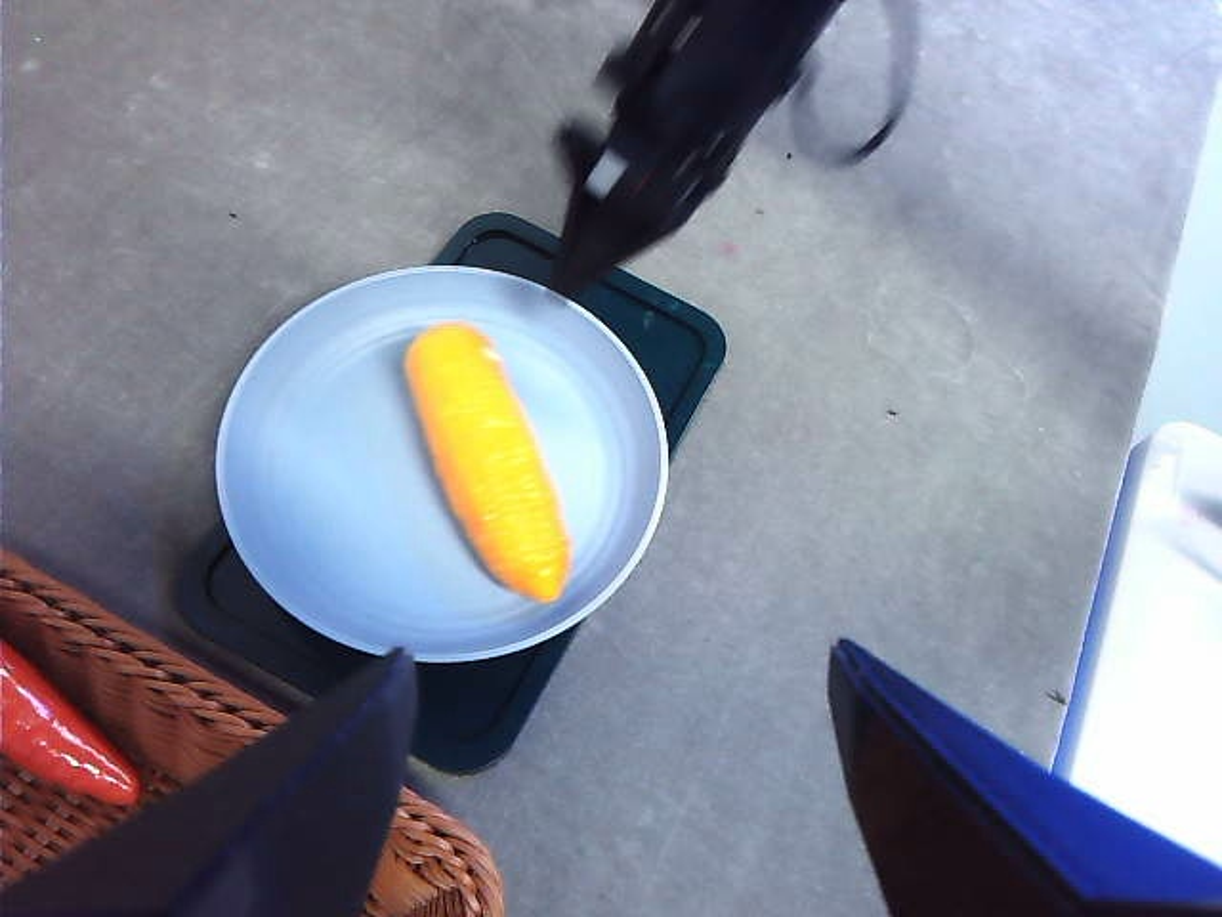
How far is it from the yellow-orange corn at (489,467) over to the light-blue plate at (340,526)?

Approx. 0.076 meters

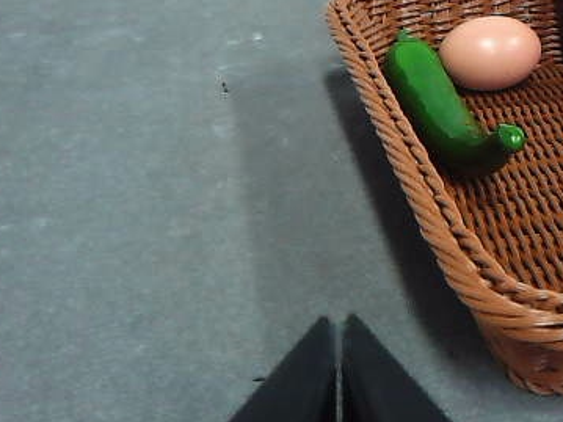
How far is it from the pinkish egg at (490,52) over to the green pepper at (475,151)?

Approx. 0.097 meters

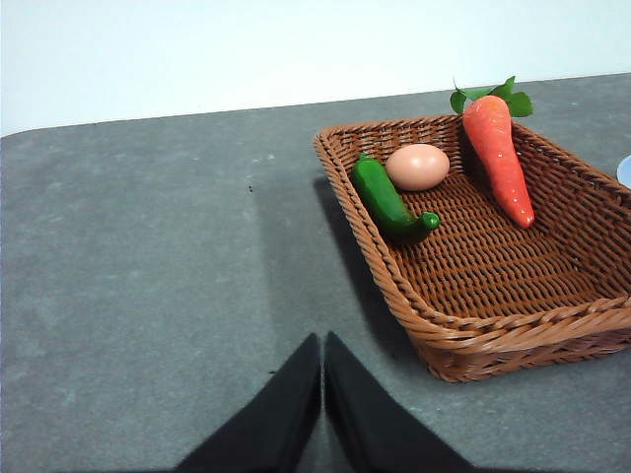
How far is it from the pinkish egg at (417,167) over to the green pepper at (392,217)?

Approx. 0.084 meters

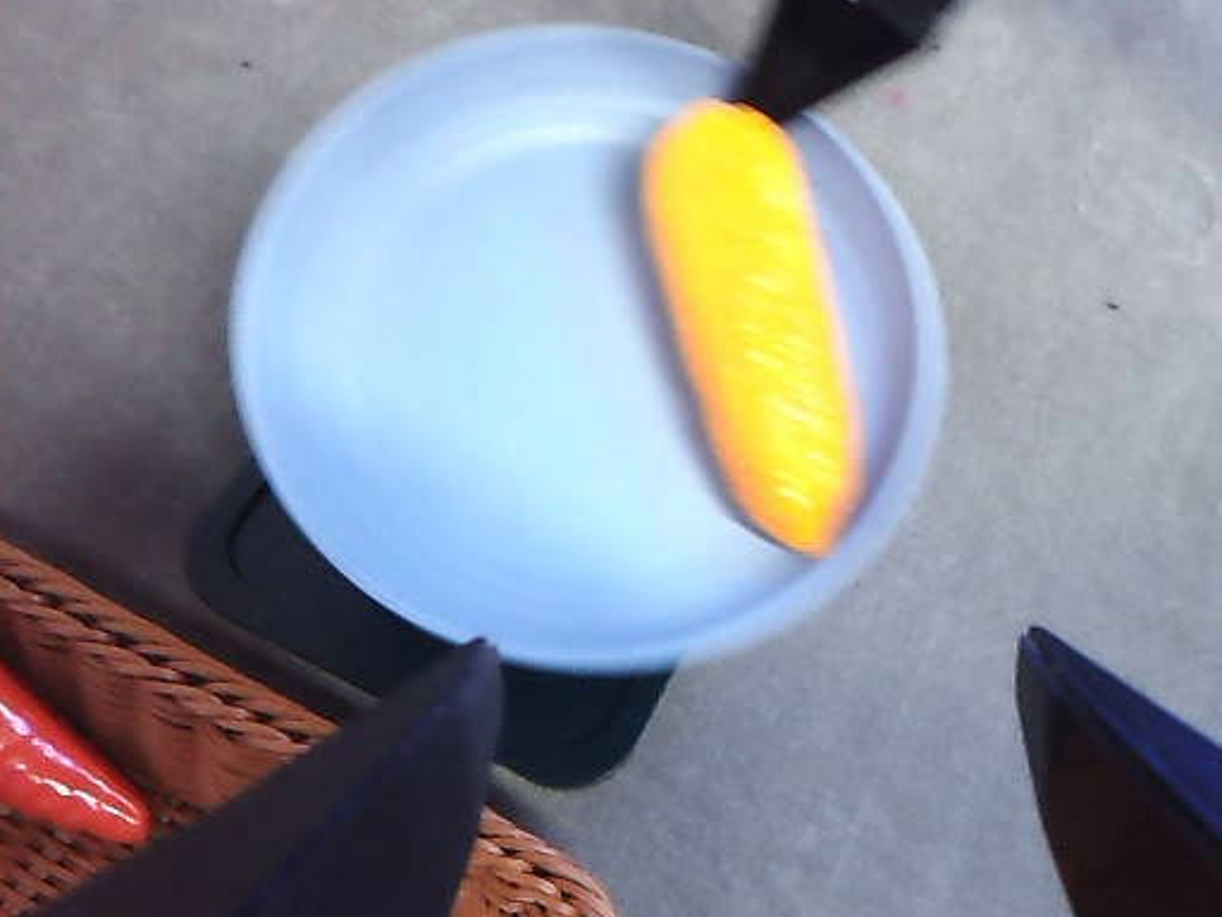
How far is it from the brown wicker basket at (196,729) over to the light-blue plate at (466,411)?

Approx. 0.114 meters

